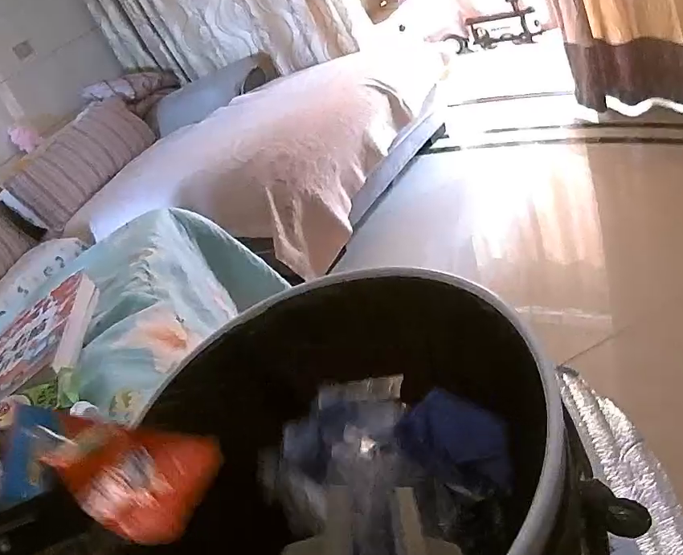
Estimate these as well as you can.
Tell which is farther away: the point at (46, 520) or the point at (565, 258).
the point at (565, 258)
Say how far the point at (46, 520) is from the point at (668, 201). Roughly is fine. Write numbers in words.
one hundred twenty-four centimetres
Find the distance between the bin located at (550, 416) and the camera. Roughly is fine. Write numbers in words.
fourteen centimetres
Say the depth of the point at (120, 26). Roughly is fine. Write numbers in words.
two hundred twenty-five centimetres
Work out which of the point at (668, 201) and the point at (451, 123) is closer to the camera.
the point at (668, 201)
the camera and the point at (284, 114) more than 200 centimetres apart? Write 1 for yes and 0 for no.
0
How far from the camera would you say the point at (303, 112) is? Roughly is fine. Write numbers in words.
one hundred twenty-five centimetres
